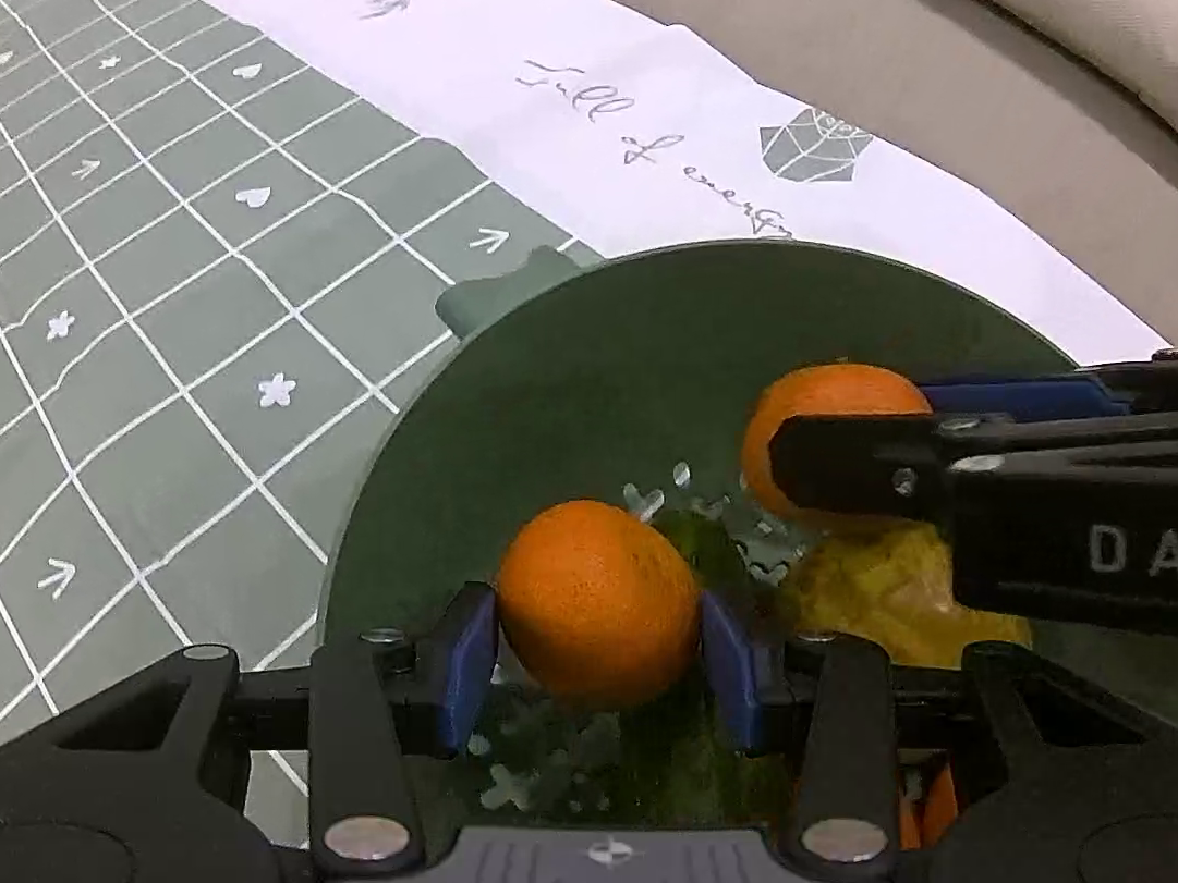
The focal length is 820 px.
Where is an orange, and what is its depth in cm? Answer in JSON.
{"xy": [600, 603], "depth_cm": 13.9}
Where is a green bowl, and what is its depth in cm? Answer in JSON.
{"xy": [589, 382], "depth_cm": 19.8}
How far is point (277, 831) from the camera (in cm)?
18.1
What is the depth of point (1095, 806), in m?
0.057
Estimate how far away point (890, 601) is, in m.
0.167
